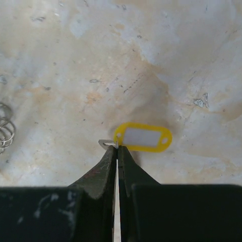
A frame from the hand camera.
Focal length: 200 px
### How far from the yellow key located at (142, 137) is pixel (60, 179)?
10.4 centimetres.

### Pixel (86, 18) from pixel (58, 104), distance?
7.5 centimetres.

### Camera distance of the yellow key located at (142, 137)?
16.9 centimetres.

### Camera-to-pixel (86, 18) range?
14.4 centimetres.

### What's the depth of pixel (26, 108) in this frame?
18.3 centimetres.

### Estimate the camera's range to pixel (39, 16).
15.0 centimetres.

